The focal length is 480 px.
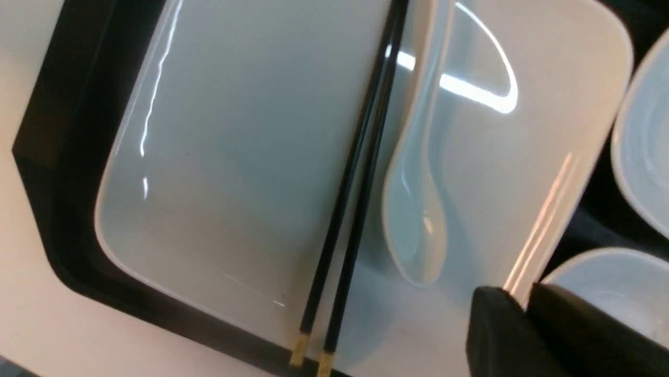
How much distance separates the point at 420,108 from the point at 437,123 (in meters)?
0.013

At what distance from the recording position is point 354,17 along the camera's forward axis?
0.896ft

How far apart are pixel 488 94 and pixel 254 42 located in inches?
5.41

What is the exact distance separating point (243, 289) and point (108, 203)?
0.309 ft

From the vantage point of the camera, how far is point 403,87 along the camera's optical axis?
274 millimetres

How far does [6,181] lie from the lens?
290 mm

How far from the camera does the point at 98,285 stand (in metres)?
0.291

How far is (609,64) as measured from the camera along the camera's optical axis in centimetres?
26.7

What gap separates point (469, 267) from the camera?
0.281 metres

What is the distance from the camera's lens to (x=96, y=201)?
28.5 cm

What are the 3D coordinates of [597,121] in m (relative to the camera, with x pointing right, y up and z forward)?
(0.150, 0.038, 0.270)

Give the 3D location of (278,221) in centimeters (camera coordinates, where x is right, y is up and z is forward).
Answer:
(-3.4, -2.0, 28.3)

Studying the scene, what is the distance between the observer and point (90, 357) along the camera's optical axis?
0.298 m

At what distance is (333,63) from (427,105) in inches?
2.31

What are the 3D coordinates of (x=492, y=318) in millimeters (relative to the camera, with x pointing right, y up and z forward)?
(31, -26, 94)

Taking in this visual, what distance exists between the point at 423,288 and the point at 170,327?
0.155 m

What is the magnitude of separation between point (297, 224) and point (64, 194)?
0.436 feet

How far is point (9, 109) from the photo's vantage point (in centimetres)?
28.7
